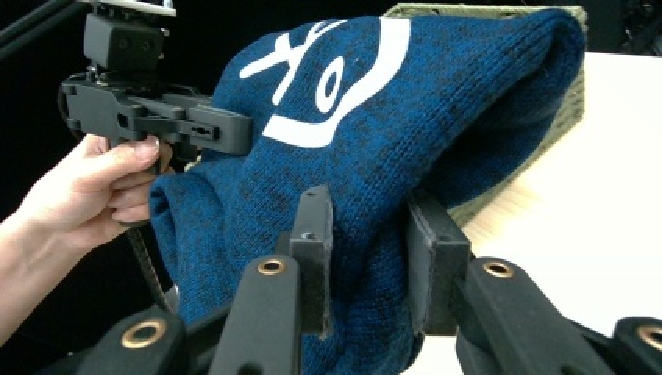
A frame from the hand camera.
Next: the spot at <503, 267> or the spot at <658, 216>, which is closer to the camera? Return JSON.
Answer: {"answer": "spot at <503, 267>"}
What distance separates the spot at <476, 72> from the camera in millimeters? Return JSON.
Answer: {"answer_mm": 73}
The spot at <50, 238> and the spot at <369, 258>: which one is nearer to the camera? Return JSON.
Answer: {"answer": "spot at <369, 258>"}
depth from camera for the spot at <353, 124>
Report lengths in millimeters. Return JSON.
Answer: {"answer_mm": 97}
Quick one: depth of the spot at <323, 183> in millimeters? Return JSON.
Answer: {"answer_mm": 100}
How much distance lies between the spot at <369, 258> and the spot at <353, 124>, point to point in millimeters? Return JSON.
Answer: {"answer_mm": 38}
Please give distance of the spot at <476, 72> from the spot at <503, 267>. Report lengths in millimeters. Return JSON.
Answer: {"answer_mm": 41}
